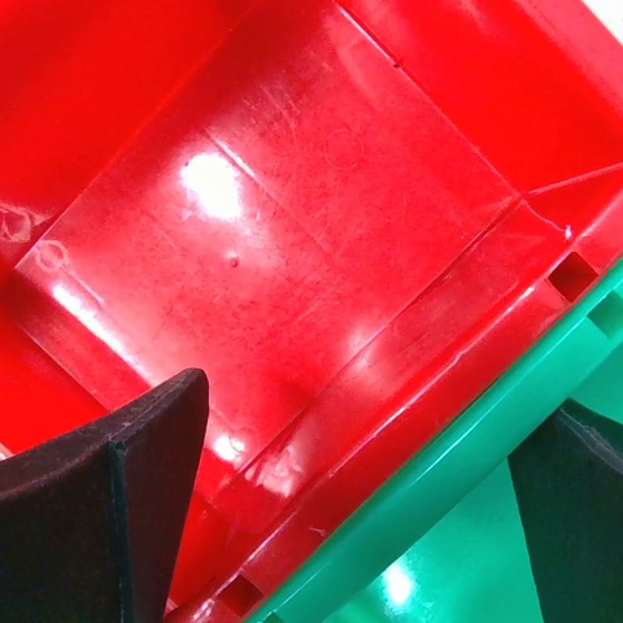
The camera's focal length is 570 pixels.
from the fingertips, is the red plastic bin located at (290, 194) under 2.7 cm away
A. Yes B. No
B. No
